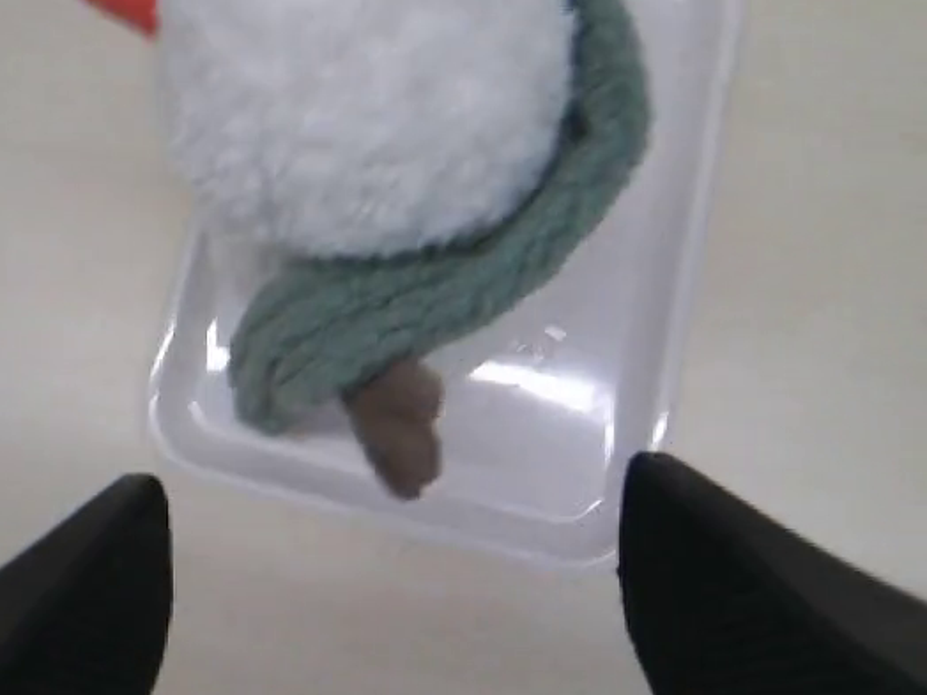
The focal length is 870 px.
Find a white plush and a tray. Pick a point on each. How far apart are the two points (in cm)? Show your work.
White plush: pixel (367, 85), depth ≈ 17.5 cm
Tray: pixel (563, 389), depth ≈ 34.1 cm
Difference in the image plane ≈ 10.7 cm
Depth difference = 34.1 - 17.5 = 16.6 cm
Total distance = sqrt(difference in the image plane^2 + depth difference^2) = sqrt(10.7^2 + 16.6^2) = 19.7 cm
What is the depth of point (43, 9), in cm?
38.2
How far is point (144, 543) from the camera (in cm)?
10.8
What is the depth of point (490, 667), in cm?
32.5
